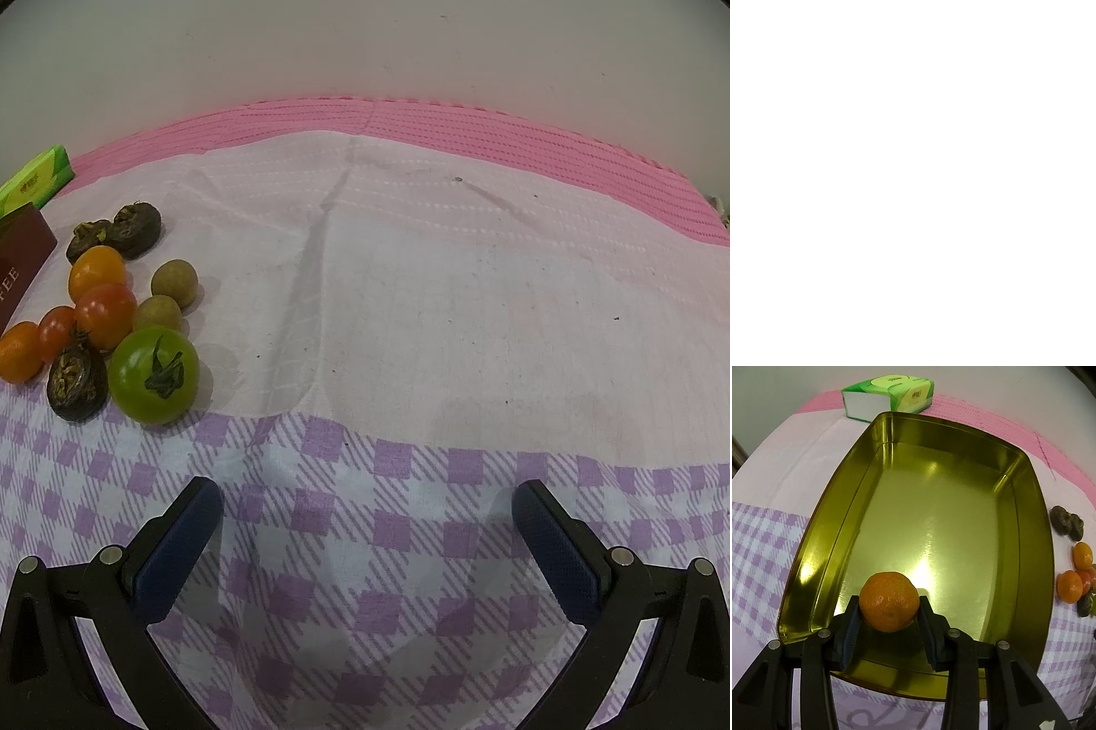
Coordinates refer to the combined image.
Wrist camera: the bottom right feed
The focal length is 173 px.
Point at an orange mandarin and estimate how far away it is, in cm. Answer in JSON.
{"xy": [889, 600], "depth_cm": 9.7}
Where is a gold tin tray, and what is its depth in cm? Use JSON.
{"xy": [946, 483], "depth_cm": 16.3}
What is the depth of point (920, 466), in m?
0.171
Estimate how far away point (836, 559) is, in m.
0.138
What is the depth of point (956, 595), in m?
0.131
